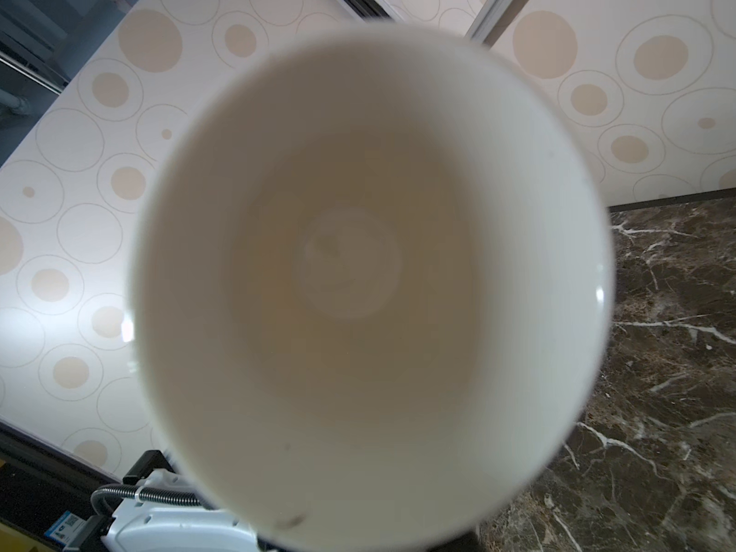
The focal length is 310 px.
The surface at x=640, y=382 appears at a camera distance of 0.364 m.
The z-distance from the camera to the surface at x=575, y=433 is 0.397 m.
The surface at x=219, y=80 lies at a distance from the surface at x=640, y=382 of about 0.838 m.
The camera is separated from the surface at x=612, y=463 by 0.342 m.
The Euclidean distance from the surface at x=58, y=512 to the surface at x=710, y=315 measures 1.161 m.
